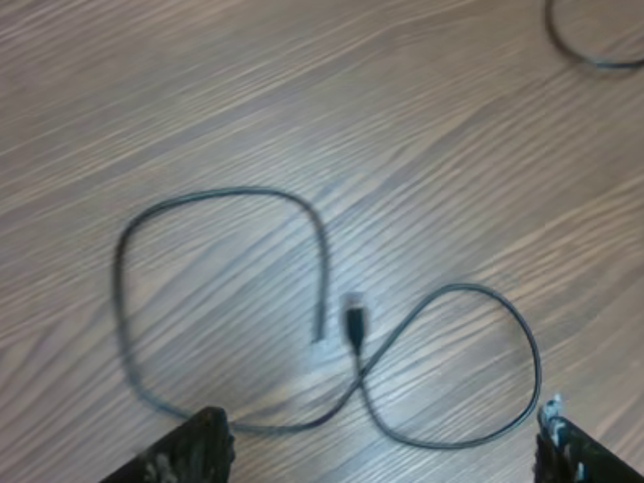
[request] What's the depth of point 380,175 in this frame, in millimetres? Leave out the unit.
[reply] 440
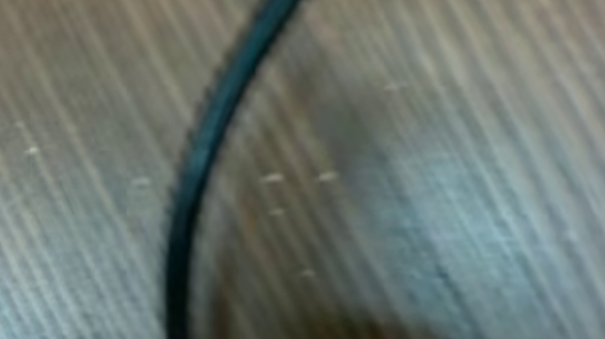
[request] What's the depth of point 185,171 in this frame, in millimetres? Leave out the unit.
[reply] 134
